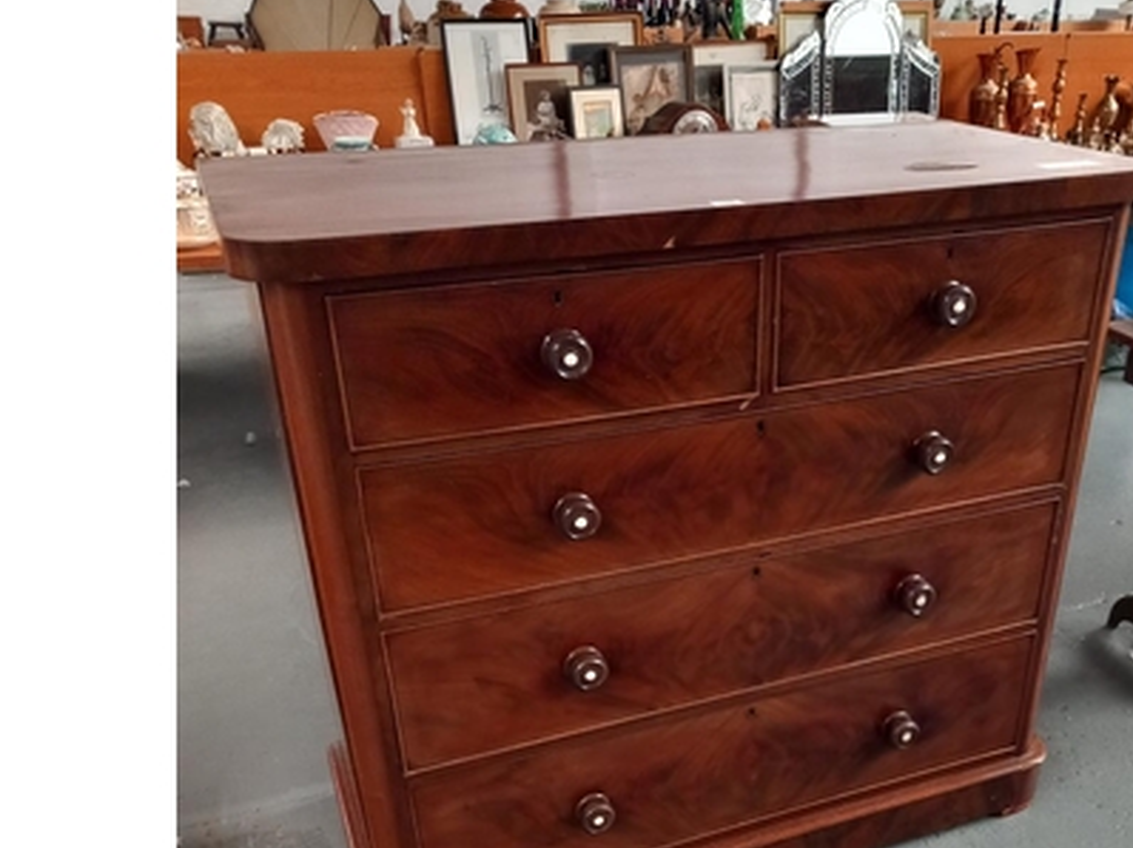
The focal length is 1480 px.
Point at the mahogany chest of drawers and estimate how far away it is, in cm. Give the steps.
Location: (673, 499)
Edges: (340, 798), (1074, 149)
Apparent size = sqrt((1074 - 340)**2 + (798 - 149)**2) = 980 px
Physical size ~ 133.4 cm
Depth = focal length * physical size / apparent size = 1480 * 133.4 / 980 = 201.5 cm
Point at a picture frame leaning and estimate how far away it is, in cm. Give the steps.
Location: (479, 72)
Edges: (468, 143), (488, 21)
Apparent size = sqrt((488 - 468)**2 + (143 - 21)**2) = 124 px
Physical size ~ 30.4 cm
Depth = focal length * physical size / apparent size = 1480 * 30.4 / 124 = 362.8 cm
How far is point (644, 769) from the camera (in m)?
2.17
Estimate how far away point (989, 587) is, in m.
2.25
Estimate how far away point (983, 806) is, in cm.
246.9
